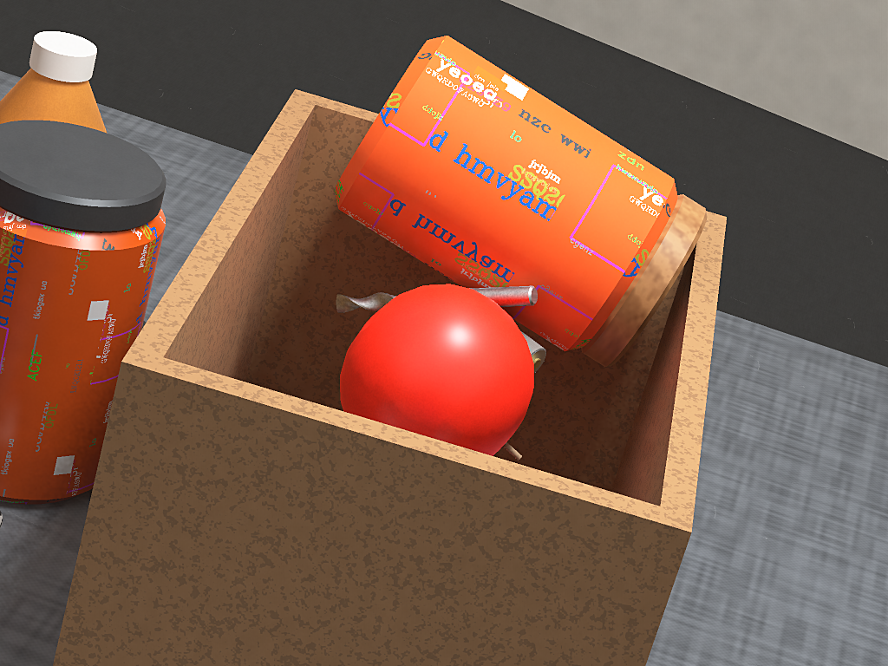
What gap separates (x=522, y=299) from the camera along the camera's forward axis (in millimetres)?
1025

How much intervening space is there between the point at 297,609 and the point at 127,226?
223mm

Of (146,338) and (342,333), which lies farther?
(342,333)

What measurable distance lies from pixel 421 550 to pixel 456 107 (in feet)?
0.765

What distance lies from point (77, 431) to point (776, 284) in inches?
88.97

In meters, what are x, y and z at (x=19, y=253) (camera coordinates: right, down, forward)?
(-0.172, -0.032, 1.020)

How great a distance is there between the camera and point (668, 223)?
1.037 metres

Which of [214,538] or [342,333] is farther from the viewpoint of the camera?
[342,333]

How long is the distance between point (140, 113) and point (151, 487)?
238.8 centimetres

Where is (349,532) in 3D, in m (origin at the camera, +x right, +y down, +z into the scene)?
(-0.032, 0.068, 0.861)

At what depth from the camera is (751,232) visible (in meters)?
3.386

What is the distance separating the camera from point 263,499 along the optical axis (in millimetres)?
861

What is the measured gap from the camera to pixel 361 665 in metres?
0.881

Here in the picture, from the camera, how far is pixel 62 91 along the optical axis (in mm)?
1182

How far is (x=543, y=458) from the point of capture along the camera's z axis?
45.74 inches

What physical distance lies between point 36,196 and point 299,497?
0.729 feet

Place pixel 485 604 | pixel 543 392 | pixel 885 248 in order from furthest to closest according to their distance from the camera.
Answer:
pixel 885 248, pixel 543 392, pixel 485 604

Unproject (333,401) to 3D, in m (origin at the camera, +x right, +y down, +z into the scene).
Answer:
(-0.051, 0.032, 1.165)

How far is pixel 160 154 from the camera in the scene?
1457 mm

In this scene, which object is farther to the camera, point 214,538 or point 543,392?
point 543,392

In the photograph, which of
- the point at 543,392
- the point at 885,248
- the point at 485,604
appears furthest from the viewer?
the point at 885,248

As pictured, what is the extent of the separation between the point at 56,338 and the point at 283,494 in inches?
8.41

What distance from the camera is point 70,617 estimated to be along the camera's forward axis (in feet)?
2.922
